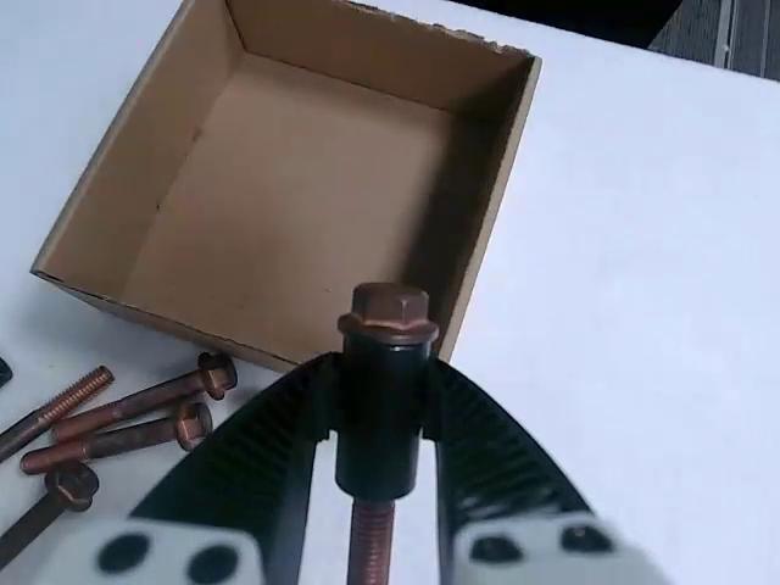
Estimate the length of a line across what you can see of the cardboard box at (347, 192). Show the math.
True size: about 15.4 cm
Endpoints: (116, 118), (487, 238)
Apparent size = sqrt((487 - 116)^2 + (238 - 118)^2) = 390 px
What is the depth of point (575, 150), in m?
0.282
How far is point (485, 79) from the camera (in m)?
0.259
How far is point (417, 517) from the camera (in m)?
0.222
